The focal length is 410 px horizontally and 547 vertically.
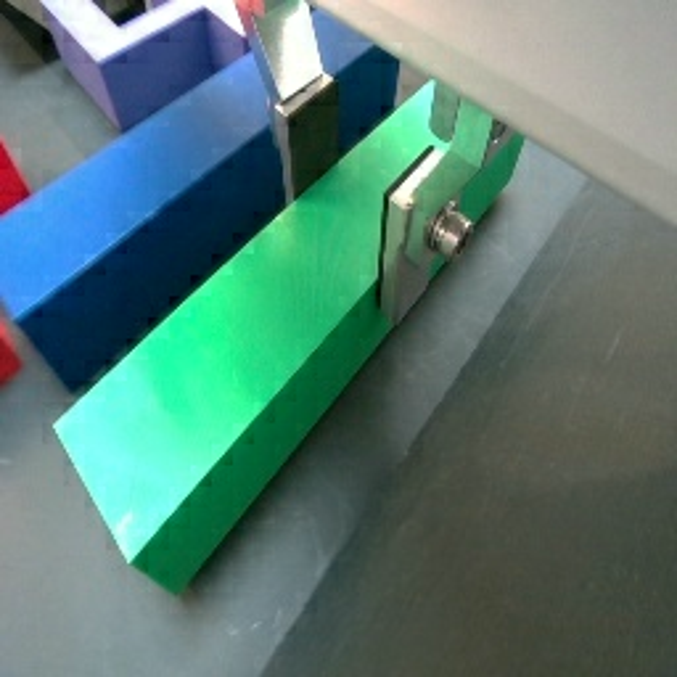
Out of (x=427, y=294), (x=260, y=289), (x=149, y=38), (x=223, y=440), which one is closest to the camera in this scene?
(x=223, y=440)

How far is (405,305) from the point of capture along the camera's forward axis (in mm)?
147

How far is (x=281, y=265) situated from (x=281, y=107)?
0.136 ft

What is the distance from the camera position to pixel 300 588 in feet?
0.430

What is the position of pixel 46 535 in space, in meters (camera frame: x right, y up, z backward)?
(-0.094, -0.049, -0.135)

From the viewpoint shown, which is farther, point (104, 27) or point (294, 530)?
point (104, 27)

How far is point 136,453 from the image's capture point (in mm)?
116

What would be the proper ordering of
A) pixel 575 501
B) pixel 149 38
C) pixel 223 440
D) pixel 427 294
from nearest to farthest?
pixel 575 501 → pixel 223 440 → pixel 427 294 → pixel 149 38

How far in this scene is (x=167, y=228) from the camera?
0.509 feet

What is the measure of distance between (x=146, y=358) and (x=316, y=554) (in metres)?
0.072

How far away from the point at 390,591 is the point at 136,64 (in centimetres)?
22.0

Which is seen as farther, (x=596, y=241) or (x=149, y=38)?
(x=149, y=38)

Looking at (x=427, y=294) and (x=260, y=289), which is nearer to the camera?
(x=260, y=289)

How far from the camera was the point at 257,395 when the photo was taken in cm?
12.2

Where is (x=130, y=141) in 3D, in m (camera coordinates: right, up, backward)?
(-0.080, 0.059, -0.163)

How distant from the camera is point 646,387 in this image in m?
0.100

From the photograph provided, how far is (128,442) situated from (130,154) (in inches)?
3.53

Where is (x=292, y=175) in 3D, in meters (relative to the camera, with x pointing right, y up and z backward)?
(-0.015, 0.046, -0.157)

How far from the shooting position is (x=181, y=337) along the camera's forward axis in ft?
0.429

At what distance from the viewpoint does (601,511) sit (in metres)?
0.087

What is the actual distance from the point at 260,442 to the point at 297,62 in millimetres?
97

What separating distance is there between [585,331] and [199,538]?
5.04 inches

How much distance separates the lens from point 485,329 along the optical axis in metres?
0.175
